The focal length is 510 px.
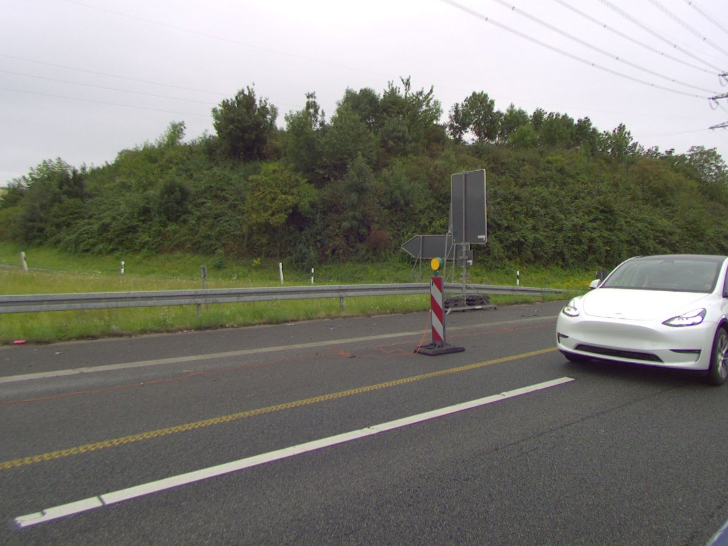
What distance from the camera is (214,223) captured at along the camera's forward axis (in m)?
36.3

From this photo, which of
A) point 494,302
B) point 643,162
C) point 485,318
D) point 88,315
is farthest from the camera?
point 643,162

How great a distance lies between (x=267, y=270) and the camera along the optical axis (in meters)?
33.2

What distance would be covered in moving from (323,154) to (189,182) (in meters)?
11.8

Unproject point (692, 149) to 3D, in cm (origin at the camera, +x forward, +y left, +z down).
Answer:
(7409, -4611, -1679)

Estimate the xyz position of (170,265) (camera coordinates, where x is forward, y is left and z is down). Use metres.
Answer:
(33.70, 12.97, -0.52)

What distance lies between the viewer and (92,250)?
36.5 m

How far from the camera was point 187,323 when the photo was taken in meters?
10.4

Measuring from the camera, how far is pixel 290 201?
33216mm

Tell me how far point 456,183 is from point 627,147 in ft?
220

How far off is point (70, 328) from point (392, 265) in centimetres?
2547

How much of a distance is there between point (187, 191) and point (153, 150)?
1472cm

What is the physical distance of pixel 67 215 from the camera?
40.3 m

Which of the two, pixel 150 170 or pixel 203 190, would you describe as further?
pixel 150 170

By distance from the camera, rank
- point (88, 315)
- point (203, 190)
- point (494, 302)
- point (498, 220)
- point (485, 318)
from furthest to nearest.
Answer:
point (203, 190) > point (498, 220) > point (494, 302) > point (485, 318) > point (88, 315)

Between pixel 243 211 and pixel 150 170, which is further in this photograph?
pixel 150 170

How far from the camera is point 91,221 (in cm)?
3925

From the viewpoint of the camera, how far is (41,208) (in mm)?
41361

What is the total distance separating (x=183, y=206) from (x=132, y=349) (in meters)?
31.3

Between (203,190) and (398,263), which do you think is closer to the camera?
(398,263)

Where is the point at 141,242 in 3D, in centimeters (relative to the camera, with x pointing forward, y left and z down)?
(3556, 1581, -208)

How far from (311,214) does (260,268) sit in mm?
4991

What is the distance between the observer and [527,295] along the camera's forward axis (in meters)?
18.3
